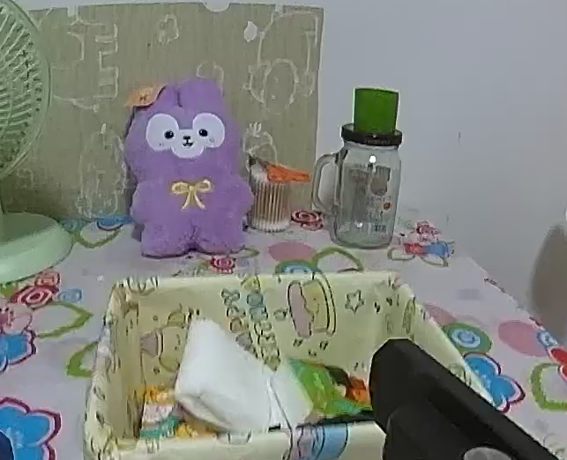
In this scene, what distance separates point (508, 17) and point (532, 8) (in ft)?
0.168

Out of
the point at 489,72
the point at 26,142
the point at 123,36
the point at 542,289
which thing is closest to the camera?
the point at 26,142

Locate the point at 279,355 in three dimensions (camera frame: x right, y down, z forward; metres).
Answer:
(-0.002, 0.087, 0.370)

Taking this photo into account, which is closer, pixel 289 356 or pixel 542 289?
pixel 289 356

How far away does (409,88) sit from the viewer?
743mm

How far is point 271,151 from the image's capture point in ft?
2.405

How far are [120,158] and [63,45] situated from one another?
0.553 feet

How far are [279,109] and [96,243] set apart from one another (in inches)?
11.63

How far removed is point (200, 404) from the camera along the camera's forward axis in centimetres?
29.2

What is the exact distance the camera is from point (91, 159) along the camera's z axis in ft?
2.225

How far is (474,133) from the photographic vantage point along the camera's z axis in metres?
0.792

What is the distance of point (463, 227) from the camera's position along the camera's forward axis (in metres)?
0.847

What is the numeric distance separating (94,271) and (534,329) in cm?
46.4

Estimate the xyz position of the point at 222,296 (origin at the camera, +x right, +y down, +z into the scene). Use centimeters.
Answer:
(-3.9, 4.3, 35.0)

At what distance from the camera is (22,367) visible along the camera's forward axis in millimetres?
393

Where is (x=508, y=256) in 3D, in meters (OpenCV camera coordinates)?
(0.394, 0.040, 0.893)

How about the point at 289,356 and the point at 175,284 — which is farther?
the point at 289,356

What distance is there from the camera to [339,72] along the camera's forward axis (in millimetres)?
712

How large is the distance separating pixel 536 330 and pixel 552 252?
19.07 inches

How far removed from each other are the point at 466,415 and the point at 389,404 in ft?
0.075

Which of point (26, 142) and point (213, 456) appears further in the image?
point (26, 142)

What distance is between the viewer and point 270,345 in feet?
1.203

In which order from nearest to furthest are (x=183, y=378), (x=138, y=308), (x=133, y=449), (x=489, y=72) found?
(x=133, y=449) → (x=183, y=378) → (x=138, y=308) → (x=489, y=72)
